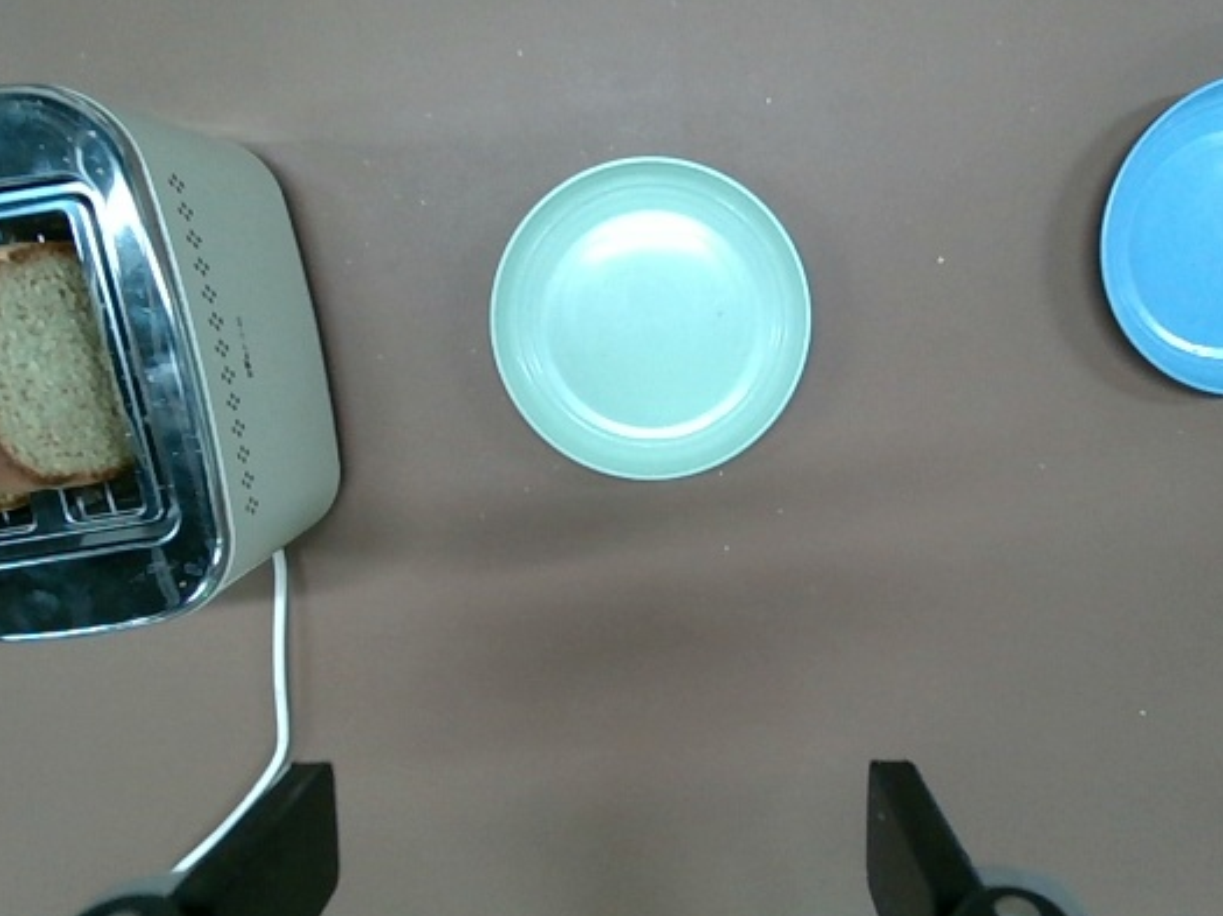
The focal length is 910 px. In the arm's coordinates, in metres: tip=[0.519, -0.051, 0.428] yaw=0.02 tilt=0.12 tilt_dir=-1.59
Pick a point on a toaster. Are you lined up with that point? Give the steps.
Toaster: pixel (175, 220)
Where the gripper would land: (648, 401)
Error right in the picture ≈ -0.214 m
Error up in the picture ≈ 0.114 m
Picture right, in the arm's axes = (cos(yaw), sin(yaw)) = (cos(0.02), sin(0.02)) = (1.000, 0.020)
Picture up, in the arm's axes = (-sin(yaw), cos(yaw)) = (-0.020, 1.000)
Move = error right · picture right + error up · picture up = -0.214 · (1.000, 0.020) + 0.114 · (-0.020, 1.000) = (-0.216, 0.110) m
Goal = tip + move = (0.519, -0.051) + (-0.216, 0.110) = (0.303, 0.059) m
Length of the move = √((-0.216)² + 0.110²) = 0.242 m
Lined up (within 0.02 m)? 0.242 ≥ 0.02, so no
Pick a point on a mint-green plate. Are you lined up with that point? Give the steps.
Mint-green plate: pixel (651, 294)
Where the gripper would land: (648, 401)
Error right in the picture ≈ 0.003 m
Error up in the picture ≈ 0.067 m
Picture right, in the arm's axes = (cos(yaw), sin(yaw)) = (cos(0.02), sin(0.02)) = (1.000, 0.020)
Picture up, in the arm's axes = (-sin(yaw), cos(yaw)) = (-0.020, 1.000)
Move = error right · picture right + error up · picture up = 0.003 · (1.000, 0.020) + 0.067 · (-0.020, 1.000) = (0.002, 0.067) m
Goal = tip + move = (0.519, -0.051) + (0.002, 0.067) = (0.521, 0.016) m
Length of the move = √(0.002² + 0.067²) = 0.067 m
Lined up (within 0.02 m)? 0.067 ≥ 0.02, so no
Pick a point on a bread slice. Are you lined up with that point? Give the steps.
Bread slice: pixel (15, 364)
Where the gripper would land: (648, 401)
Error right in the picture ≈ -0.260 m
Error up in the picture ≈ 0.054 m
Picture right, in the arm's axes = (cos(yaw), sin(yaw)) = (cos(0.02), sin(0.02)) = (1.000, 0.020)
Picture up, in the arm's axes = (-sin(yaw), cos(yaw)) = (-0.020, 1.000)
Move = error right · picture right + error up · picture up = -0.260 · (1.000, 0.020) + 0.054 · (-0.020, 1.000) = (-0.261, 0.049) m
Goal = tip + move = (0.519, -0.051) + (-0.261, 0.049) = (0.258, -0.002) m
Length of the move = √((-0.261)² + 0.049²) = 0.266 m
Lined up (within 0.02 m)? 0.266 ≥ 0.02, so no
